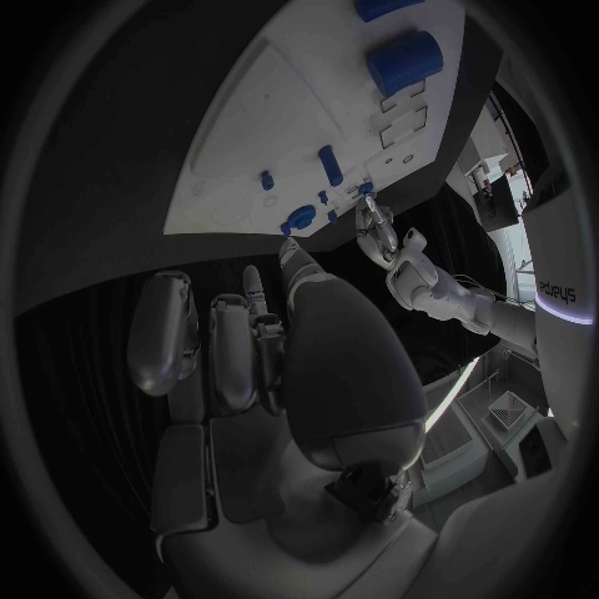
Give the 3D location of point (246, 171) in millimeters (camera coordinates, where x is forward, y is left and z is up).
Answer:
(150, 50, 106)

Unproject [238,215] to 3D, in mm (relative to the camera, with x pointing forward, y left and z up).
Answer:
(243, 89, 106)

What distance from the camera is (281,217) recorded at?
1.029 ft

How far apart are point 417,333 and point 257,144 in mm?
1289

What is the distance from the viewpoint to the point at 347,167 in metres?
0.231

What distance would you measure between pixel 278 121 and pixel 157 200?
148 millimetres

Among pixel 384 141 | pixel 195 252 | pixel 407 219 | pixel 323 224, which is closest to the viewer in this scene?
pixel 384 141

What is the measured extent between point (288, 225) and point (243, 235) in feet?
0.308

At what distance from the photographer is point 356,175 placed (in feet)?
0.825

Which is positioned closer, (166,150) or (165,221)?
(166,150)

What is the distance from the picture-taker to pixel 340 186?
26.7 cm

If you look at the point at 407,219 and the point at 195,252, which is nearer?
the point at 195,252

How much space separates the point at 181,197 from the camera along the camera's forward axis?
0.151 meters

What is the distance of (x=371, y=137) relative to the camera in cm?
17.5

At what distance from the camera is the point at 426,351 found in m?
0.990

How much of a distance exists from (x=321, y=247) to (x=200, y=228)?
605 mm

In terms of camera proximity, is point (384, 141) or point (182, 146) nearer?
point (182, 146)

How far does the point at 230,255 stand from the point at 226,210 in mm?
180

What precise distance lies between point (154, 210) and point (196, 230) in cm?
7.7

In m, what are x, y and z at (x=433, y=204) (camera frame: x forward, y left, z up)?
(0.975, -1.095, 0.602)

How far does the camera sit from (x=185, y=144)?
106 mm

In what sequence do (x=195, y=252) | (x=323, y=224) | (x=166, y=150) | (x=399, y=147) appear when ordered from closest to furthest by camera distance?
(x=166, y=150)
(x=399, y=147)
(x=195, y=252)
(x=323, y=224)

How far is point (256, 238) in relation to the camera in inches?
14.48
